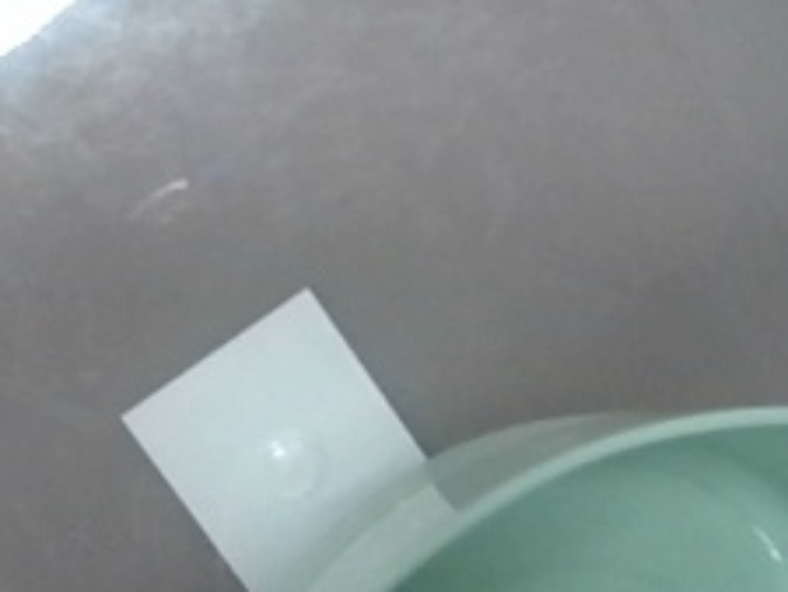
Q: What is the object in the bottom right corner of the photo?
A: A pale green container with a curved rim
Q: Let me know the depth of the small white label at (x=274, y=439).
A: 20.9 cm
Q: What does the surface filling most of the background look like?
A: It is a plain, smooth grey surface with a slight sheen.
Q: Is the small white label at (x=274, y=439) more than 7 cm wide, edge to edge? Return a boolean.
A: False
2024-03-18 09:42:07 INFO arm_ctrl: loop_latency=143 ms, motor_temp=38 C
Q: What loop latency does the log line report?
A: The log line reports a loop latency of 143 ms.
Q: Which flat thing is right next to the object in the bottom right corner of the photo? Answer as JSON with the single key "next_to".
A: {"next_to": "white four-sided piece"}
